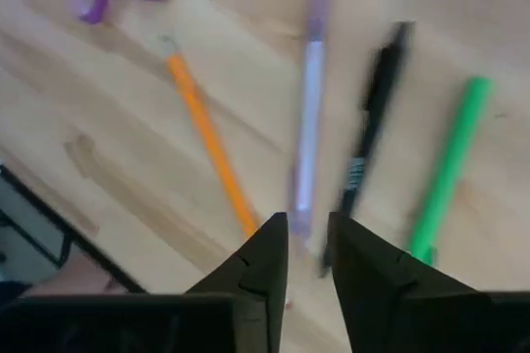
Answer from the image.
(1) If the photo is trimmed a little at a time from the top, which of the green marker at pixel column 452, row 160 or the orange pencil at pixel column 185, row 86 gets cut off first?
Solution: The orange pencil
(2) Approaching the orange pencil at pixel column 185, row 86 to sweep it apart from the purple pen at pixel column 299, row 217: come at it from the right or left, in camera terms?
Solution: Right
(3) Is the green marker at pixel column 452, row 160's center x pixel coordinate less than the orange pencil at pixel column 185, row 86's?
Solution: No
(4) With the camera held level facing north, which way from centre lies the black pen at pixel column 391, row 57, west or east?
Solution: East
(5) With focus locked on the black pen at pixel column 391, row 57, does the purple pen at pixel column 299, row 217 sit behind the focus or in front of the focus?
Solution: Behind the focus
(6) When listing objects in order starting from the image's left edge, does the green marker at pixel column 452, row 160 come before or after the gripper?
Solution: After
